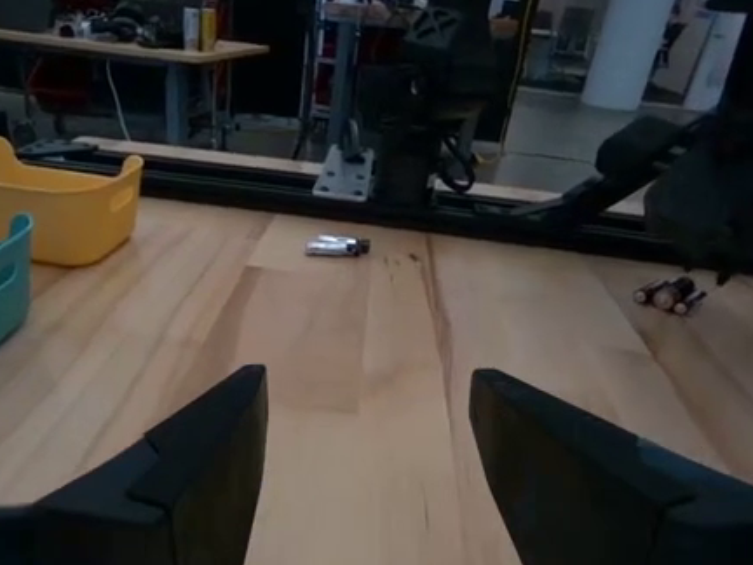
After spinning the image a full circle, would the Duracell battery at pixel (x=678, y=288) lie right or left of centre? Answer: right
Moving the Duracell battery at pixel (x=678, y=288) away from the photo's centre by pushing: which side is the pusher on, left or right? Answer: left
